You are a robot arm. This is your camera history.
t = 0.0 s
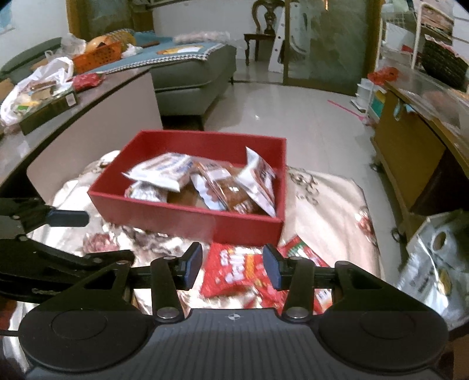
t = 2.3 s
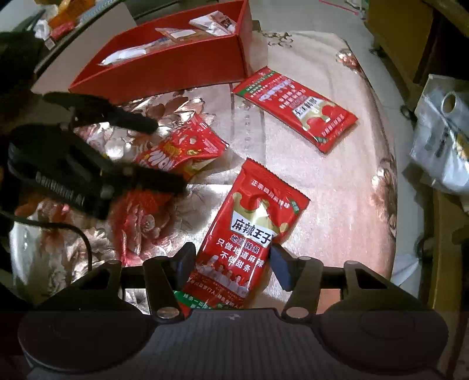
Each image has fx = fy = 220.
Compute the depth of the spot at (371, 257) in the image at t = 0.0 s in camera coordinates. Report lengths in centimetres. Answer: 27
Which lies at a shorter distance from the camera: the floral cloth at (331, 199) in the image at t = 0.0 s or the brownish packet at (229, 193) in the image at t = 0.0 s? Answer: brownish packet
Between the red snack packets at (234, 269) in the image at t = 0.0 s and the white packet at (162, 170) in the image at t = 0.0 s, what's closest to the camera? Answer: red snack packets
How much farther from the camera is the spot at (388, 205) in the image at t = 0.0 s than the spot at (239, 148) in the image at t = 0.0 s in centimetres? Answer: 29
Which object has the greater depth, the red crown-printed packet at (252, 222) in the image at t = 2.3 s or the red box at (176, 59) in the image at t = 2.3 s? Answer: red box
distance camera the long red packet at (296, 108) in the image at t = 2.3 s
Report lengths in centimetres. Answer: 20
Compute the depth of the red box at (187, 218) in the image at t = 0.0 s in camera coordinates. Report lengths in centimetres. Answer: 27
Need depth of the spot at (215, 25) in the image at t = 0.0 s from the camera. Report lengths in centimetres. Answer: 228
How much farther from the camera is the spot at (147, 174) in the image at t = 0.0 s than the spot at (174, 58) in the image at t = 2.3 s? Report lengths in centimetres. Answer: 10
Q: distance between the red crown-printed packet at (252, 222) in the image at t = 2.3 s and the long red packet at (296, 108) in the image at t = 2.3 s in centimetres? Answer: 13
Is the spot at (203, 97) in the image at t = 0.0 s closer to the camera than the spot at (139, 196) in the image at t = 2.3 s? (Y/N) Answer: N
